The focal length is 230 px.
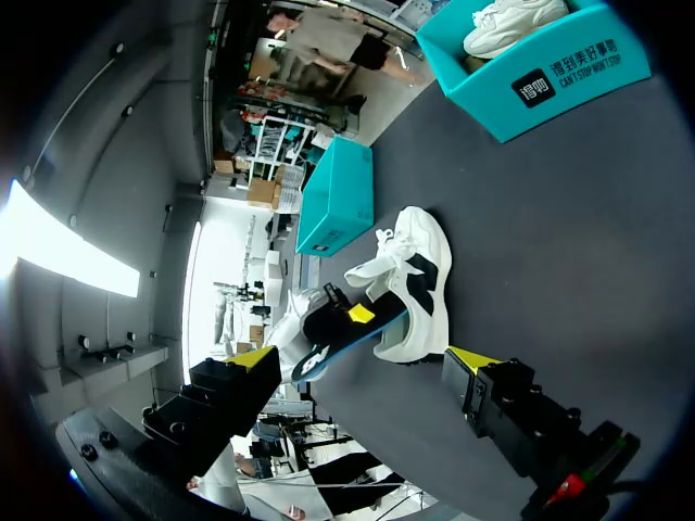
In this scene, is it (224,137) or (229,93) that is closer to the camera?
(229,93)

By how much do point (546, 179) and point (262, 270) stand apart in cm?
461.8

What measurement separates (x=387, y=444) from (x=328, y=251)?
684 mm

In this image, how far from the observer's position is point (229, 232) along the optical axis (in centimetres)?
438.4

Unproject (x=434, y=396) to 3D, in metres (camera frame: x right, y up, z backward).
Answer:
(0.134, -0.239, -0.359)

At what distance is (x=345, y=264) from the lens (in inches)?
30.90

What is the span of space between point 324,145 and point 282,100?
1073mm

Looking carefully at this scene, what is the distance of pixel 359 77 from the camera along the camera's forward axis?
11.202ft

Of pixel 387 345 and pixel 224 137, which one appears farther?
pixel 224 137

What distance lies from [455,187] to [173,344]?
533.7 cm

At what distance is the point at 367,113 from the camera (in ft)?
9.256

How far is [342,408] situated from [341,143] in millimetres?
881

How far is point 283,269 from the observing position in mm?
2076

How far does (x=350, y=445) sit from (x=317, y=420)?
2.610 ft

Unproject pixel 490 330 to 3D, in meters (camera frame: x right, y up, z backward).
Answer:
(0.189, -0.093, -0.291)

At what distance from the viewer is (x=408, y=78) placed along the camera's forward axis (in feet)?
6.335

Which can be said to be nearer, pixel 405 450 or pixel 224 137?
pixel 405 450

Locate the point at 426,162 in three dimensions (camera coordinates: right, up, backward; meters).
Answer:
(0.144, 0.238, -0.463)

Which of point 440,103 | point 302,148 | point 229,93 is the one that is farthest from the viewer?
point 302,148

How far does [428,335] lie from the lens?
1.121ft

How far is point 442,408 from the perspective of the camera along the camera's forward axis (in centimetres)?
33.6

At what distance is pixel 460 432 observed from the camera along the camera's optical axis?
0.285 m

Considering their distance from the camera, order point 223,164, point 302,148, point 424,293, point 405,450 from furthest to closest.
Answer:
point 223,164 > point 302,148 > point 405,450 > point 424,293
